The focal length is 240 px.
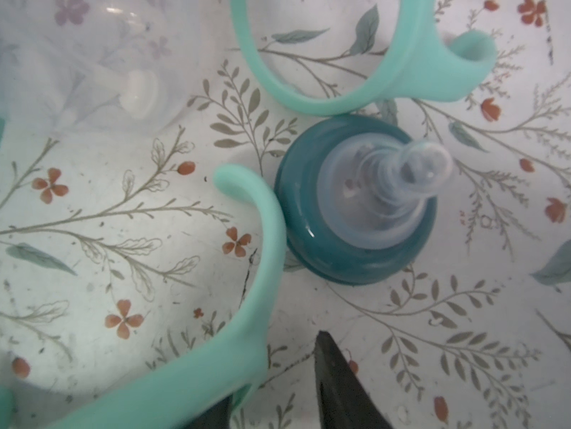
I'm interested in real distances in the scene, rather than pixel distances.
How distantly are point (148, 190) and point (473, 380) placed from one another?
0.165 m

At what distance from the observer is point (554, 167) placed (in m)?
0.127

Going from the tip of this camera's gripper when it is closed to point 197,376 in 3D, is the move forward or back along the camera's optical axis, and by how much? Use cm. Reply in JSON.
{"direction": "back", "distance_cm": 3.3}

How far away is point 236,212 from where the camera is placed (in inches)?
4.21

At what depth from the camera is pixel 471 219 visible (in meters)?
0.119

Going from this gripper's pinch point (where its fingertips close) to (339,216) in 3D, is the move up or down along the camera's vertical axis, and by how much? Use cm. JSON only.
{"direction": "up", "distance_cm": 4.9}

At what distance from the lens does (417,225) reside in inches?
3.57

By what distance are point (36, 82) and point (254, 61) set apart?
9.9 centimetres

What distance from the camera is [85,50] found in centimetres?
10.5

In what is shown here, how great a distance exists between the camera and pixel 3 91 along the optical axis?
100 millimetres

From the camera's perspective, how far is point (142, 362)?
97 mm

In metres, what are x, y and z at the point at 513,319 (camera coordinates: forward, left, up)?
(0.117, -0.106, -0.045)

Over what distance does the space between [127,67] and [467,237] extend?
176 millimetres

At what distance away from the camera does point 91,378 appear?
0.095m

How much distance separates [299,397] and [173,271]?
0.241 ft

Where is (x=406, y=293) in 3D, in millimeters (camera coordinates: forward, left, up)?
(112, -55, -33)

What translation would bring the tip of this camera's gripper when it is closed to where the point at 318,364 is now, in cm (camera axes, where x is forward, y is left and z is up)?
(0.1, -1.6, -0.7)

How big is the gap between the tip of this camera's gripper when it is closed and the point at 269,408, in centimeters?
2.7

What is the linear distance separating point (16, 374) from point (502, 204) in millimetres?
225

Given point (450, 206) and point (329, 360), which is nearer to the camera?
point (329, 360)

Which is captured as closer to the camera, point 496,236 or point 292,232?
point 292,232

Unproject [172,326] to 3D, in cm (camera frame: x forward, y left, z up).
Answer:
(10.0, 4.8, -4.4)

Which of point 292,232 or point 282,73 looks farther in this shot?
point 282,73

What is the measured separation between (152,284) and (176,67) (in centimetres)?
9.3

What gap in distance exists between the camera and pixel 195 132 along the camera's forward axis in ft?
0.354
